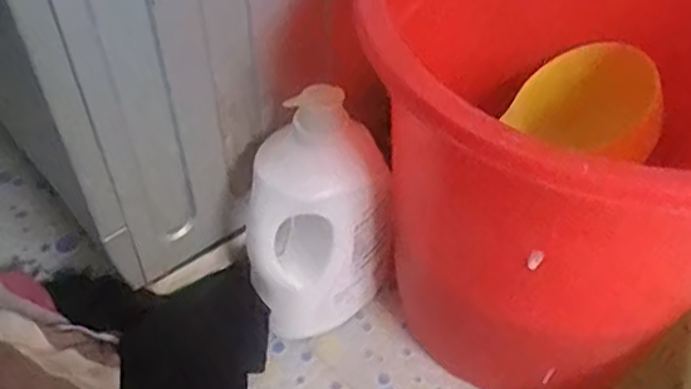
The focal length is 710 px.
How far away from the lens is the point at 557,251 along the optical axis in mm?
599

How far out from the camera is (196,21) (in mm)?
683

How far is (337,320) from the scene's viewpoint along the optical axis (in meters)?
0.92

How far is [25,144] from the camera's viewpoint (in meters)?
1.10

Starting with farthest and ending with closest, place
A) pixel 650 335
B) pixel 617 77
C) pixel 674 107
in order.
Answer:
pixel 674 107 > pixel 617 77 > pixel 650 335

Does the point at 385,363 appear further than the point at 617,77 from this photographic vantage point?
Yes

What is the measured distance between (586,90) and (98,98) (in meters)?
0.54

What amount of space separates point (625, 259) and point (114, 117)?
49.3 cm

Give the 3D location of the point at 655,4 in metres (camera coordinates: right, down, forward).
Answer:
(0.408, -0.251, 0.931)

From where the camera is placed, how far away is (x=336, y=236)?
0.82m

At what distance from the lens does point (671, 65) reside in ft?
3.19

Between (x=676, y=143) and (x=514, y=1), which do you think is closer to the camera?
(x=514, y=1)

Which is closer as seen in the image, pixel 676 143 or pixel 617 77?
pixel 617 77

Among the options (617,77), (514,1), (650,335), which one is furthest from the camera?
(514,1)

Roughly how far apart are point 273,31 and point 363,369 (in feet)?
1.43

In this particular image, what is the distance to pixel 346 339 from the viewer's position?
0.92m

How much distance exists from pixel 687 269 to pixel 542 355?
0.19 m

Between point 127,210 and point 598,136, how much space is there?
1.764 feet

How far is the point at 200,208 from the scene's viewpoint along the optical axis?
819 mm

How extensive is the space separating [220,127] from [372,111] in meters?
0.20

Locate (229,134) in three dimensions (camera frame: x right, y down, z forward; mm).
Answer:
(-131, -67, 796)

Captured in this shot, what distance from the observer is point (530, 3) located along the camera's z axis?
89.2 centimetres

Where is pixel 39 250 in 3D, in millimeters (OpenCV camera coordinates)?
(-428, 78, 987)
